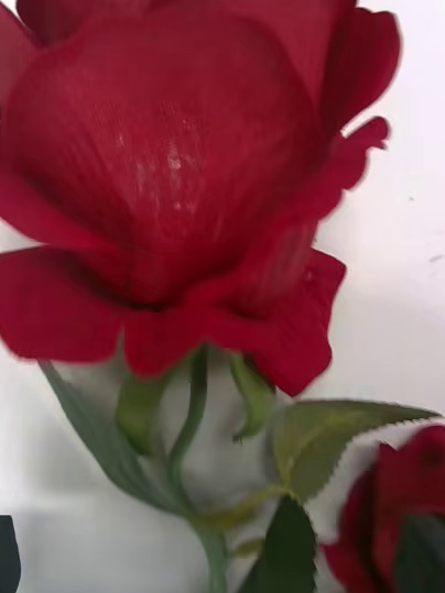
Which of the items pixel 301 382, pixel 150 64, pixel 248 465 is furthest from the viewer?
pixel 248 465

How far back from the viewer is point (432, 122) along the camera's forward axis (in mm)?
138

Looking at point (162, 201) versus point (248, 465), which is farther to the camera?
point (248, 465)

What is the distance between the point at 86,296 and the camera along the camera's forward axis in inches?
2.77

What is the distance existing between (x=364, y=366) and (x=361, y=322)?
0.047 feet

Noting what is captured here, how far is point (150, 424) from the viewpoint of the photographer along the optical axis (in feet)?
0.291

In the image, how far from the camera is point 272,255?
66 mm

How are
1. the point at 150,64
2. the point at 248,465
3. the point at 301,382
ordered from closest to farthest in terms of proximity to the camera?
the point at 150,64
the point at 301,382
the point at 248,465

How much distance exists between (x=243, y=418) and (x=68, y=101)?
10.1 cm

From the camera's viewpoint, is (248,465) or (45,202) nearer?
(45,202)

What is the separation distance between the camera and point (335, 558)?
0.120 meters

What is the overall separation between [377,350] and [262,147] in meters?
0.096

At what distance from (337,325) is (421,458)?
0.044 metres

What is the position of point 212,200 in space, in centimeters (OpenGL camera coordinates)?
(-0.2, 1.4, -6.2)

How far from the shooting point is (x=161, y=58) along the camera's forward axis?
57 millimetres

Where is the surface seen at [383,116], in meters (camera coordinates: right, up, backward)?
(0.049, 0.055, -0.135)

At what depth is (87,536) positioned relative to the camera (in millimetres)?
123

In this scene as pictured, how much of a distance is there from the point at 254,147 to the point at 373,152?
0.283 feet

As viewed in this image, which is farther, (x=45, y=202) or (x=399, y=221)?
(x=399, y=221)

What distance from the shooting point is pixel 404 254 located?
0.456 feet

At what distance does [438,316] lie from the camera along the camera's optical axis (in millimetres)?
143

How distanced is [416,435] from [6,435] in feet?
0.405

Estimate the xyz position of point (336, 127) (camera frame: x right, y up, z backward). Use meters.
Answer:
(0.019, 0.029, -0.075)
